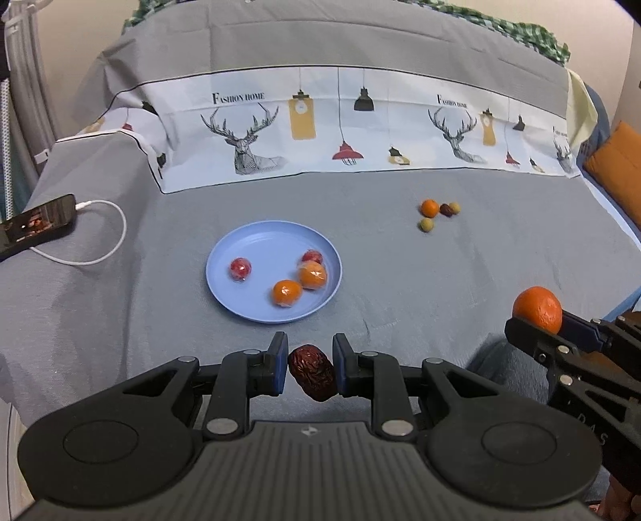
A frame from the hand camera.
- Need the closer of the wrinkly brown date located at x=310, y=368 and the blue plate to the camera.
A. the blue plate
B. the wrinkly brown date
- B
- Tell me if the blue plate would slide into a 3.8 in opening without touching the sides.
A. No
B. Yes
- A
